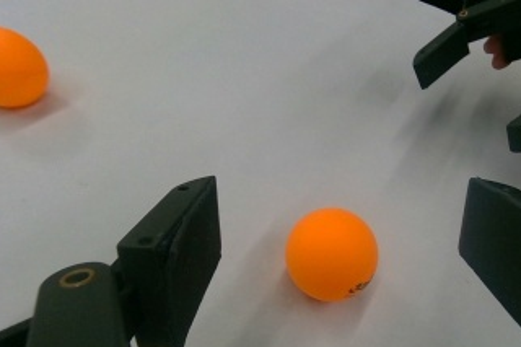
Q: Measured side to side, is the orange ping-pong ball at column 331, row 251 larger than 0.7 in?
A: yes
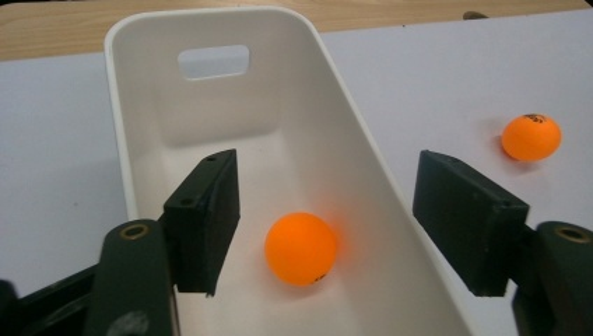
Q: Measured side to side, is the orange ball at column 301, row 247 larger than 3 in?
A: no
